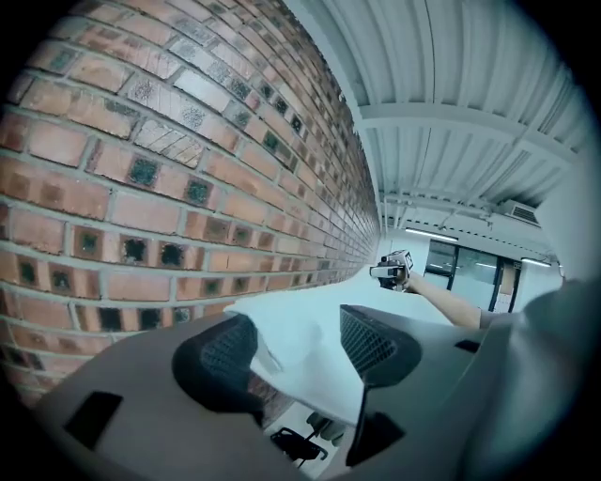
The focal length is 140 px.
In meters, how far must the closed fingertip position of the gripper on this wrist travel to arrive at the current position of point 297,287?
0.45

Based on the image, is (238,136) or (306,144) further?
(306,144)

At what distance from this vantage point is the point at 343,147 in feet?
2.08

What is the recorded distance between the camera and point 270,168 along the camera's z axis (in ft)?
1.08

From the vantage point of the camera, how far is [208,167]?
8.38 inches

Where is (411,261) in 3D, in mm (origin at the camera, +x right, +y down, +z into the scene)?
(362, 72, 386)

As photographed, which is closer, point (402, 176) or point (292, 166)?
point (292, 166)

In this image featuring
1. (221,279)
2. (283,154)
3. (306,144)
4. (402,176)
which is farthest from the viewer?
(402,176)

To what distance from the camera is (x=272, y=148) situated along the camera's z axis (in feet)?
1.04

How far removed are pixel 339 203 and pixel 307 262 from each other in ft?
1.20

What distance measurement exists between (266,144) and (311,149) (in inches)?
7.82

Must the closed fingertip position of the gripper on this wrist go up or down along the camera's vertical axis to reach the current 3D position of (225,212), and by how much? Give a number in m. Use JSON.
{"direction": "up", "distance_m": 0.107}

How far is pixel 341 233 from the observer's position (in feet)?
2.71

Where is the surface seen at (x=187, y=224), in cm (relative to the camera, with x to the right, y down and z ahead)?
(-19.4, -2.5, 20.8)

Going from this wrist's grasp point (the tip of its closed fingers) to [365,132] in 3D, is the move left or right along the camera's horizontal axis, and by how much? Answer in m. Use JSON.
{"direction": "right", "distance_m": 0.538}

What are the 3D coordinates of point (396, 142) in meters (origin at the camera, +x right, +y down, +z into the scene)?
(1.026, -1.027, 1.153)

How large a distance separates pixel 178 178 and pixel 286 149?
0.28 m

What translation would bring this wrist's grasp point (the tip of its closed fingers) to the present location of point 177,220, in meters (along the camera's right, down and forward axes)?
(-0.211, -0.085, 0.082)

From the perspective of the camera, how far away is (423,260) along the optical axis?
2.90 meters

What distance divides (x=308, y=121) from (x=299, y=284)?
590mm

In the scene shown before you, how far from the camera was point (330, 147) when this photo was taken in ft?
1.74

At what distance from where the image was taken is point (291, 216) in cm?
43.2

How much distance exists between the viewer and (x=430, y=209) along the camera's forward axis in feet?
5.92

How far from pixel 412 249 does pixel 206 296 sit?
415.0 cm

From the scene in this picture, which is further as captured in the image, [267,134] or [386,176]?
[386,176]

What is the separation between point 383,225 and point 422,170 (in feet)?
6.60

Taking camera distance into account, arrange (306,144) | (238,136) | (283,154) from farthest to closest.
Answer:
(306,144), (283,154), (238,136)
